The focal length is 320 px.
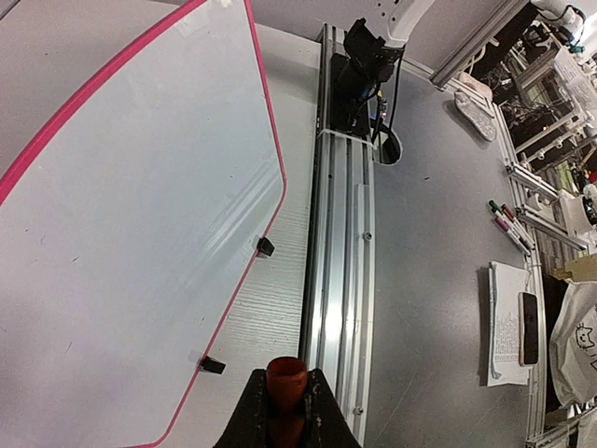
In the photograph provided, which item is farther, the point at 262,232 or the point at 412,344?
the point at 412,344

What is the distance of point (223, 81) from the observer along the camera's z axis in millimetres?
216

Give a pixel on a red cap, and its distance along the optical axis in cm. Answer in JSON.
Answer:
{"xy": [286, 375], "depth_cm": 8.0}

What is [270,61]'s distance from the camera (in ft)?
1.785

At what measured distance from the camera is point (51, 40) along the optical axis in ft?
1.341

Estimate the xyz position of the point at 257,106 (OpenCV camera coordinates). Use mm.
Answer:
(-30, -101, 275)

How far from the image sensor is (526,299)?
52.6 centimetres

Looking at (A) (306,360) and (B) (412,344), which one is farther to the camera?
(B) (412,344)

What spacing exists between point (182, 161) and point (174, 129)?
0.024m

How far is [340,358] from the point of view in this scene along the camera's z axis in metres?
0.378

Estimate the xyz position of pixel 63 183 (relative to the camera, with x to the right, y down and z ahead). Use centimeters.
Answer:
(-10.6, -1.6, 12.2)

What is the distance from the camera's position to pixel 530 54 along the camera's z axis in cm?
309.6

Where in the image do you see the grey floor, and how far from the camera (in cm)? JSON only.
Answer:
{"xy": [438, 280], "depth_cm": 47.2}

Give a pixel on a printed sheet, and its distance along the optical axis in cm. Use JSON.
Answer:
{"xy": [502, 317], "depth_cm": 48.0}

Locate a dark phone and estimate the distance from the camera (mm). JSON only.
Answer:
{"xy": [527, 328], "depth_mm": 503}

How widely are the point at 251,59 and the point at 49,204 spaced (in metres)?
0.191

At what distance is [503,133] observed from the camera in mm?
747

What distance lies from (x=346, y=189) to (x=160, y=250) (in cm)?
32.4

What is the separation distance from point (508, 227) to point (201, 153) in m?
0.650

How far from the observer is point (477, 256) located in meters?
0.524

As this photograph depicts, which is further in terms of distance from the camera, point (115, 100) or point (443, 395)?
point (443, 395)
